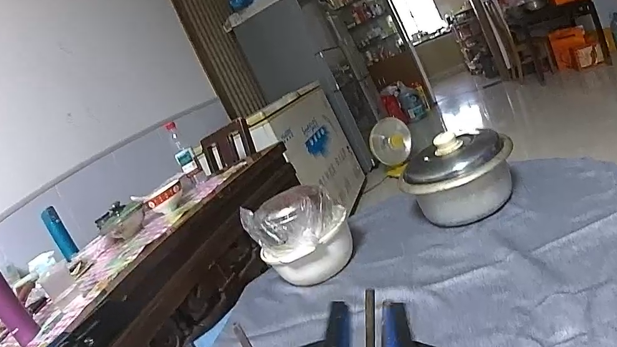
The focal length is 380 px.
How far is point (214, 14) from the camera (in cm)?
275.7
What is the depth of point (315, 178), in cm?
221.0
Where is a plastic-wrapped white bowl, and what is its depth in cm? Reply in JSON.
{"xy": [316, 266], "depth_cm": 66.7}
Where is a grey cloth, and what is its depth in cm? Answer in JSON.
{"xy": [582, 297], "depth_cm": 38.2}
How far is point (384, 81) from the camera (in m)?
4.56
